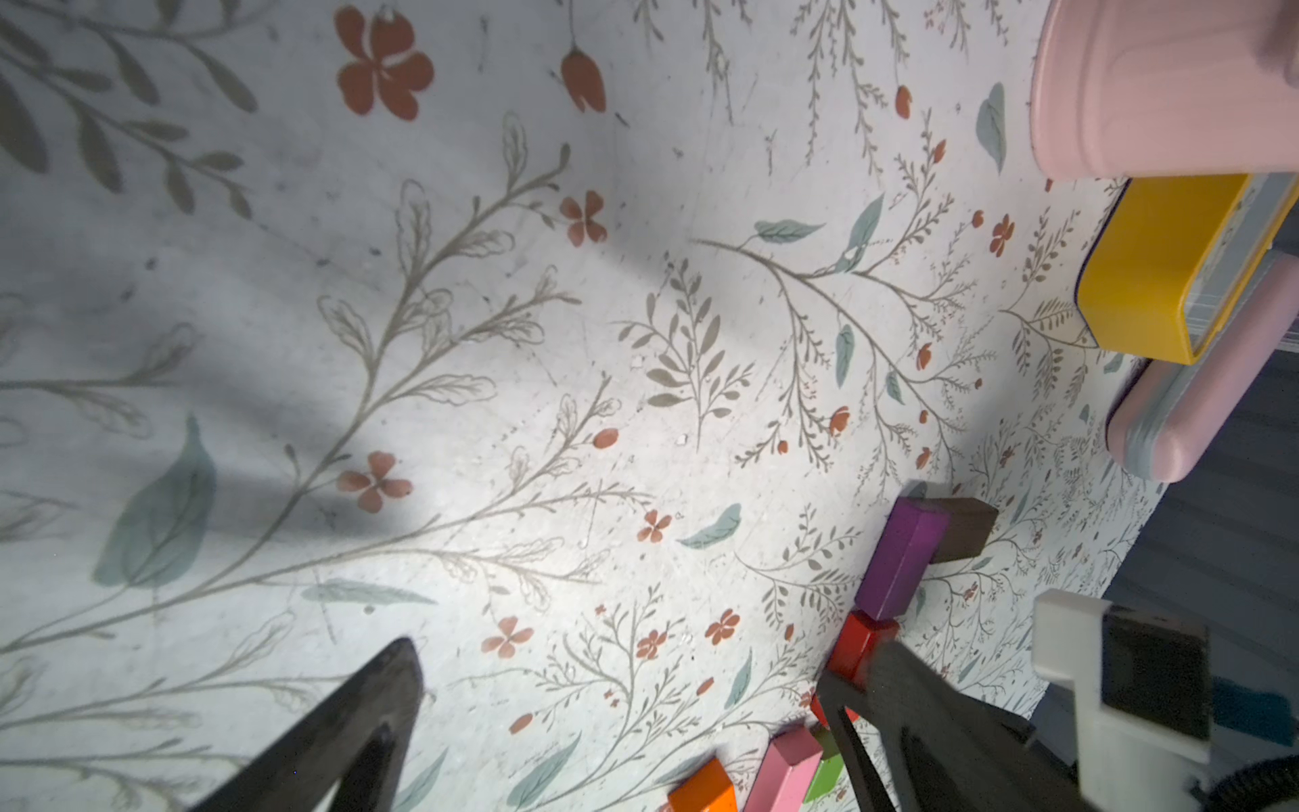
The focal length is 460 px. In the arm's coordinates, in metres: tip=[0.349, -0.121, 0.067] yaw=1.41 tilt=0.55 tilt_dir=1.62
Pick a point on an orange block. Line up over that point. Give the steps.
Orange block: pixel (710, 779)
Going straight down, the gripper lands at: (562, 533)
Gap right in the picture ≈ 0.062 m
Gap up in the picture ≈ -0.149 m
Picture right, in the arm's axes = (cos(yaw), sin(yaw)) = (cos(1.41), sin(1.41)) = (0.160, 0.987)
Picture up, in the arm's axes = (-sin(yaw), cos(yaw)) = (-0.987, 0.160)
Move = gap right · picture right + gap up · picture up = 0.062 · (0.160, 0.987) + (-0.149) · (-0.987, 0.160) = (0.157, 0.037) m
New position = tip + move = (0.349, -0.121) + (0.157, 0.037) = (0.506, -0.084) m
Length of the move = √(0.157² + 0.037²) = 0.161 m
Already lined up (within 0.02 m)? 0.161 ≥ 0.02, so no
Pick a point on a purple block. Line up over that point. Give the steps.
Purple block: pixel (913, 528)
Going straight down, the gripper lands at: (562, 533)
Gap right in the picture ≈ 0.169 m
Gap up in the picture ≈ -0.049 m
Picture right, in the arm's axes = (cos(yaw), sin(yaw)) = (cos(1.41), sin(1.41)) = (0.160, 0.987)
Picture up, in the arm's axes = (-sin(yaw), cos(yaw)) = (-0.987, 0.160)
Move = gap right · picture right + gap up · picture up = 0.169 · (0.160, 0.987) + (-0.049) · (-0.987, 0.160) = (0.075, 0.159) m
New position = tip + move = (0.349, -0.121) + (0.075, 0.159) = (0.424, 0.038) m
Length of the move = √(0.075² + 0.159²) = 0.176 m
Already lined up (within 0.02 m)? 0.176 ≥ 0.02, so no
